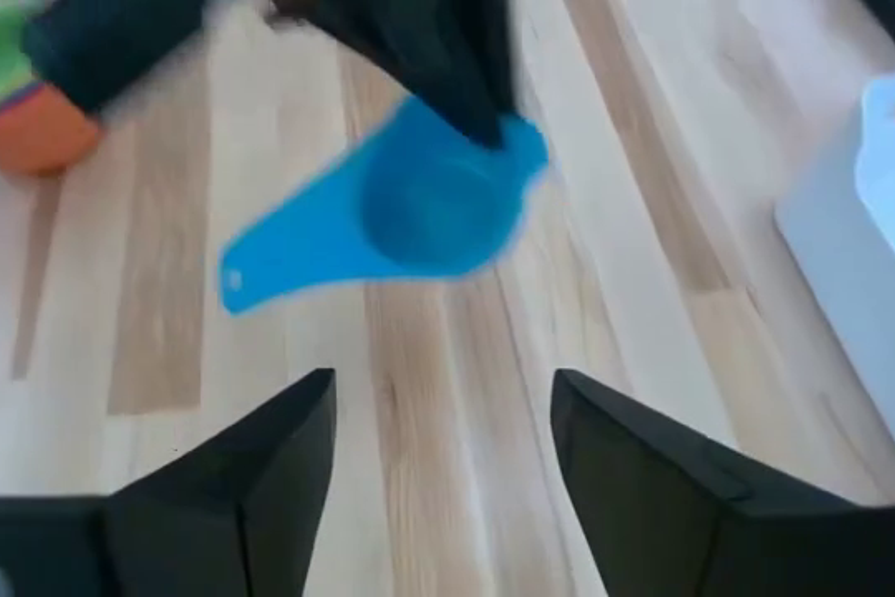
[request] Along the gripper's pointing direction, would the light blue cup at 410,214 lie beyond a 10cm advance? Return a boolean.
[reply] False
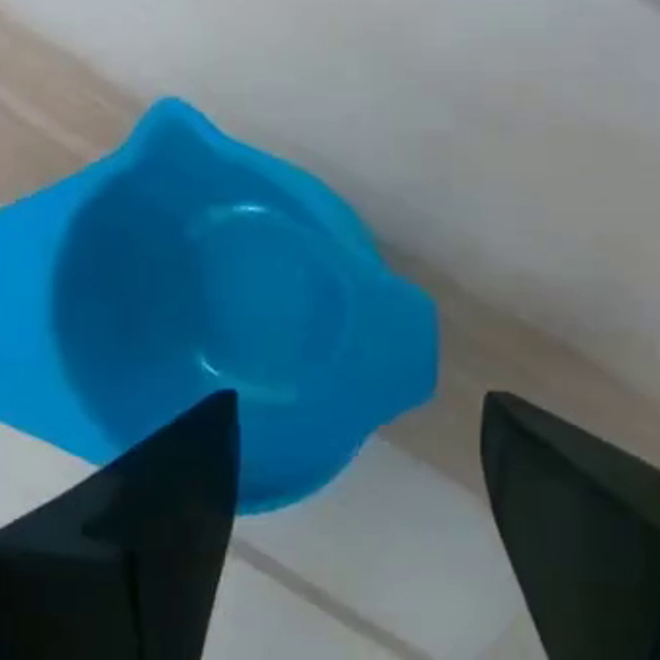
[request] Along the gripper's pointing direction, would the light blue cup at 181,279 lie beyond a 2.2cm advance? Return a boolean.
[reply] False
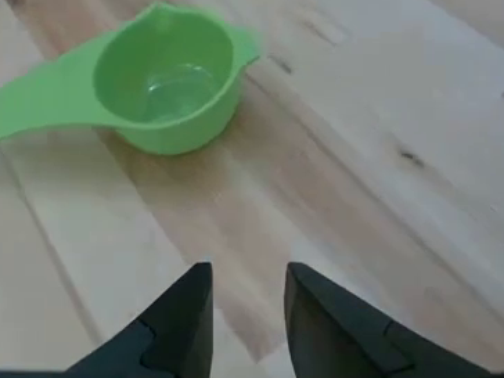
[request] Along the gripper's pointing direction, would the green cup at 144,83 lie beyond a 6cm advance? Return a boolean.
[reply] True
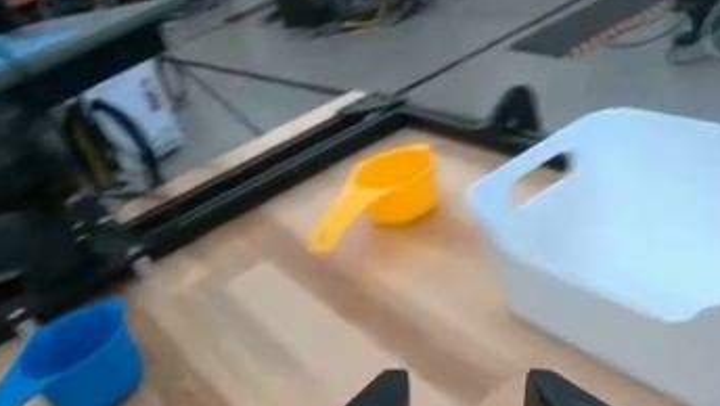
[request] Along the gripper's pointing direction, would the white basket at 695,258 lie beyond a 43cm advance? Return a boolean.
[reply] False
